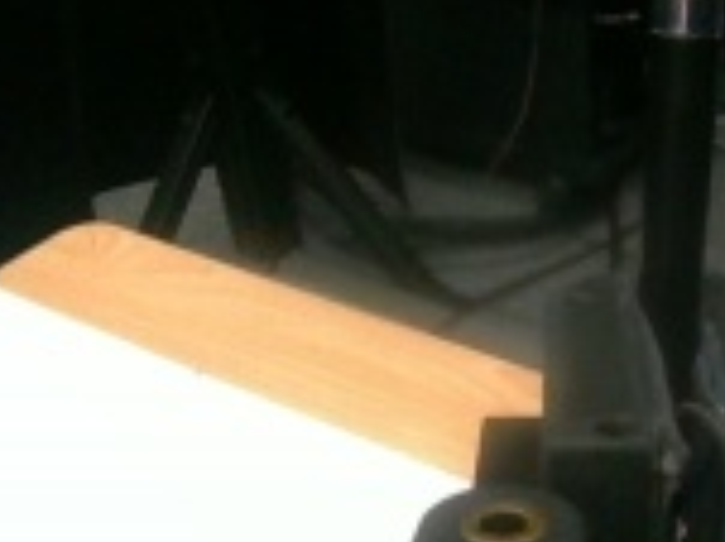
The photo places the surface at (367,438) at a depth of 507mm.
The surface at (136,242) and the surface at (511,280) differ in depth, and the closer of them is the surface at (136,242).
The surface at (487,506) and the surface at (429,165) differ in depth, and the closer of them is the surface at (487,506).
